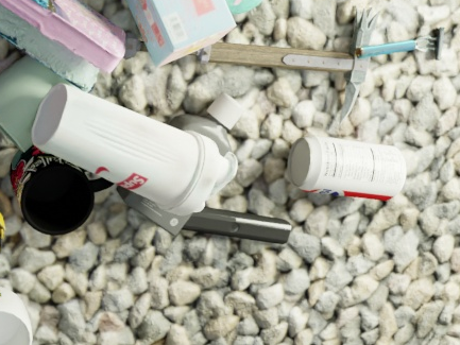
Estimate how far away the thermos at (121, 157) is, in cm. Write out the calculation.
Edge pixels: (38, 108), (221, 188)
True size across the view: about 21.7 cm
Size in pixels = sqrt((221 - 38)^2 + (188 - 108)^2) = 200 px
Focal length: about 970 px
Depth = focal length * true size / size in pixels = 970 * 21.7 / 200 = 105.2 cm
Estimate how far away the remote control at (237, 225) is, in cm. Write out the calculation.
Edge pixels: (189, 218), (290, 232)
True size across the view: about 12.9 cm
Size in pixels = sqrt((290 - 189)^2 + (232 - 218)^2) = 102 px
Depth = focal length * true size / size in pixels = 970 * 12.9 / 102 = 122.7 cm
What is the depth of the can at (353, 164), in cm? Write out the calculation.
Edge pixels: (288, 161), (407, 175)
True size across the view: about 14.9 cm
Size in pixels = sqrt((407 - 288)^2 + (175 - 161)^2) = 120 px
Depth = focal length * true size / size in pixels = 970 * 14.9 / 120 = 120.4 cm
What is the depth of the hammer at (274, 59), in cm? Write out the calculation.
Edge pixels: (198, 54), (374, 16)
True size across the view: about 21.4 cm
Size in pixels = sqrt((374 - 198)^2 + (54 - 16)^2) = 180 px
Depth = focal length * true size / size in pixels = 970 * 21.4 / 180 = 115.3 cm
